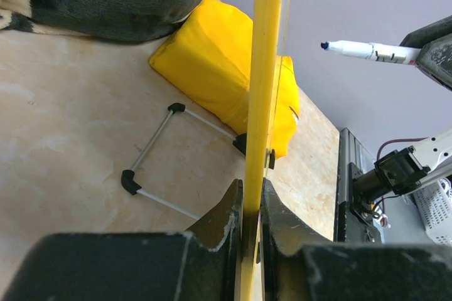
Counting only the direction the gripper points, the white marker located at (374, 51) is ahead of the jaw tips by sixty-two millimetres.
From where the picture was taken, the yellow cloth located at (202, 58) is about three hundred seventy-seven millimetres away.
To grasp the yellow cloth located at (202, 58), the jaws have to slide left.
